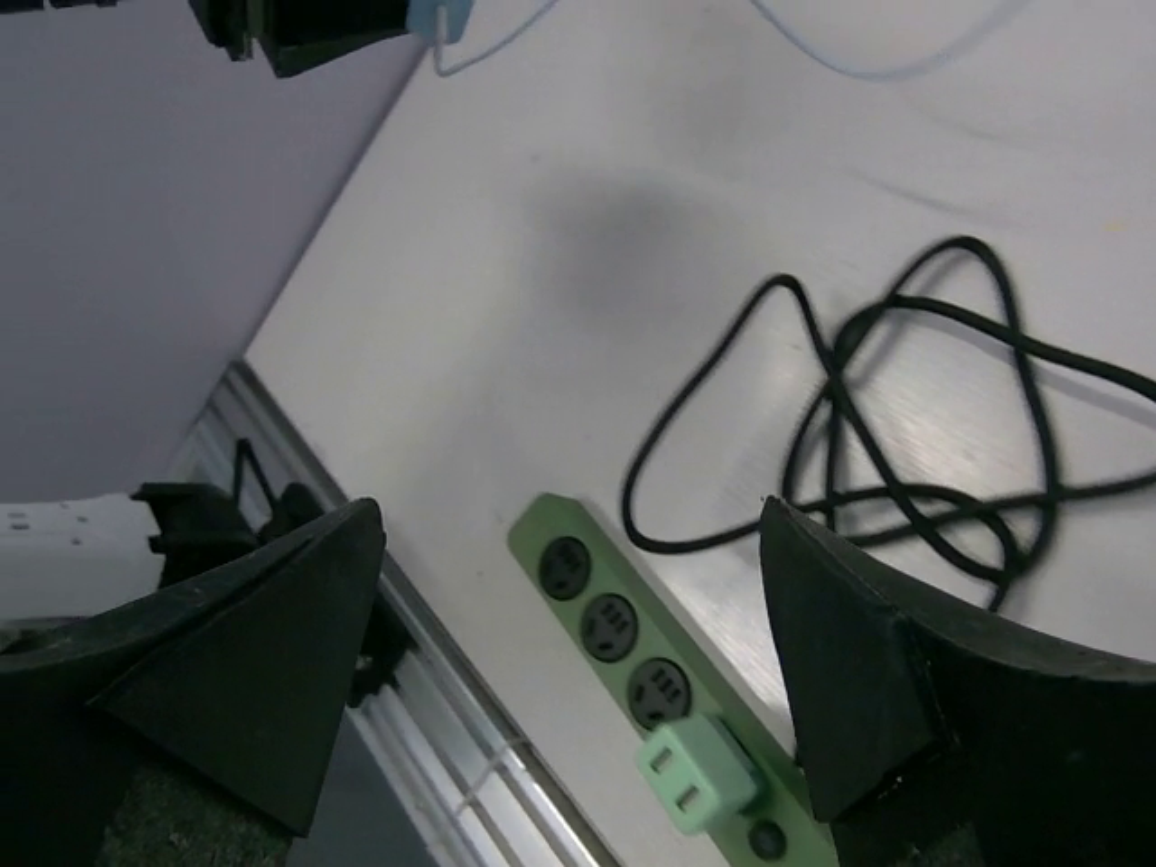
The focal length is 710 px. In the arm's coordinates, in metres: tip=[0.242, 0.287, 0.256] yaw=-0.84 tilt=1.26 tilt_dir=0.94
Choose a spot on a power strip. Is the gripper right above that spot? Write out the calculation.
Power strip: at (643, 658)
Where the gripper would land: (868, 603)
Error right in the image ≈ -0.108 m
Error up in the image ≈ -0.025 m
Image right, in the arm's axes = (cos(yaw), sin(yaw)) = (cos(-0.84), sin(-0.84)) = (0.667, -0.745)
Image up, in the arm's axes = (-sin(yaw), cos(yaw)) = (0.745, 0.667)
Move = error right × image right + error up × image up = -0.108 × (0.667, -0.745) + (-0.025) × (0.745, 0.667) = (-0.091, 0.064) m
Goal = tip + move = (0.242, 0.287) + (-0.091, 0.064) = (0.151, 0.351) m
Length of the move = √((-0.091)² + 0.064²) = 0.111 m
Lined up (within 0.02 m)? 0.111 ≥ 0.02, so no
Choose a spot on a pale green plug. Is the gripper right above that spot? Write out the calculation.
Pale green plug: at (699, 775)
Where the gripper would land: (868, 603)
Error right in the image ≈ -0.056 m
Error up in the image ≈ -0.072 m
Image right, in the arm's axes = (cos(yaw), sin(yaw)) = (cos(-0.84), sin(-0.84)) = (0.667, -0.745)
Image up, in the arm's axes = (-sin(yaw), cos(yaw)) = (0.745, 0.667)
Move = error right × image right + error up × image up = -0.056 × (0.667, -0.745) + (-0.072) × (0.745, 0.667) = (-0.091, -0.006) m
Goal = tip + move = (0.242, 0.287) + (-0.091, -0.006) = (0.151, 0.281) m
Length of the move = √((-0.091)² + (-0.006)²) = 0.091 m
Lined up (within 0.02 m)? 0.091 ≥ 0.02, so no
